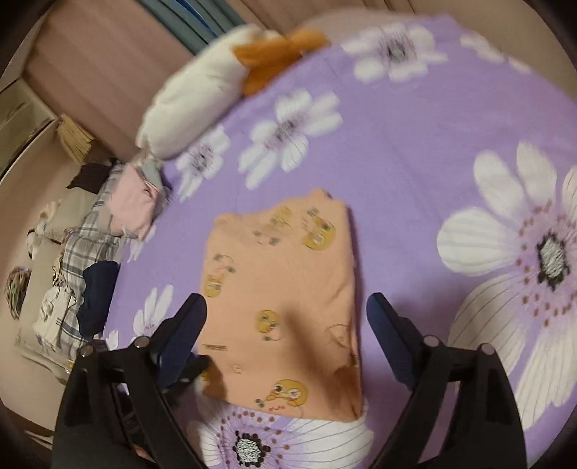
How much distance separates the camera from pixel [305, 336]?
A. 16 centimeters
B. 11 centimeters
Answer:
A
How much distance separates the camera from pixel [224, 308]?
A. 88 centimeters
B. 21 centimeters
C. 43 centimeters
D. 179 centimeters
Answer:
B
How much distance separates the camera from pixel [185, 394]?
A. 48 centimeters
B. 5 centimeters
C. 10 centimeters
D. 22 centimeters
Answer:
D
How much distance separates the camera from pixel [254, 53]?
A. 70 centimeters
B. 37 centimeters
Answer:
B
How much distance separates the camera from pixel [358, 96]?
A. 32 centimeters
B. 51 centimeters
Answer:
A
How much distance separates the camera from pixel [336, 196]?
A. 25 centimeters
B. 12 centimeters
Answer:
A
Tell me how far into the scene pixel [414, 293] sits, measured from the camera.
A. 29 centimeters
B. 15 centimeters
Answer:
B
